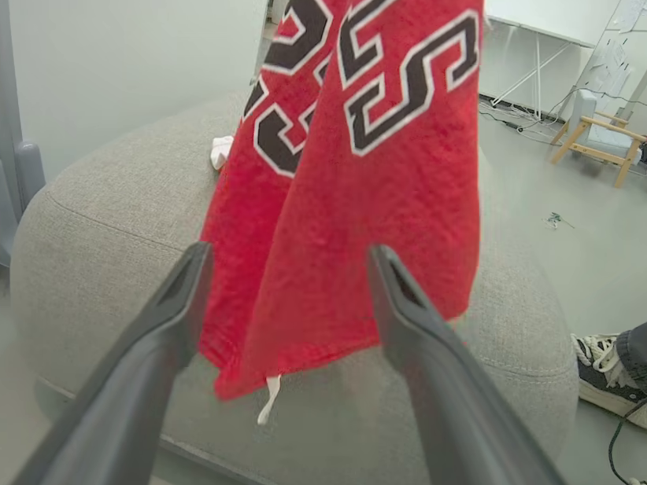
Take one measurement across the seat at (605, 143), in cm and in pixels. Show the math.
Physical size ≈ 41.3 cm
Opposite edges: (565, 124), (633, 157)
Size in pixels = √((633 - 565)² + (157 - 124)²) = 76 px
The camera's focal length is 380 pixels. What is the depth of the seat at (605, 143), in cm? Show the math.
Distance = focal length × physical size / size in pixels = 380 × 41.3 / 76 = 206.5 cm
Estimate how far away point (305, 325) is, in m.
0.21
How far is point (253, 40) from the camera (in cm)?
124.2
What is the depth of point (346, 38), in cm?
15.2
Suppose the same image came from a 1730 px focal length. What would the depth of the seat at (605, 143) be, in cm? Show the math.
Distance = focal length × physical size / size in pixels = 1730 × 41.3 / 76 = 940.1 cm
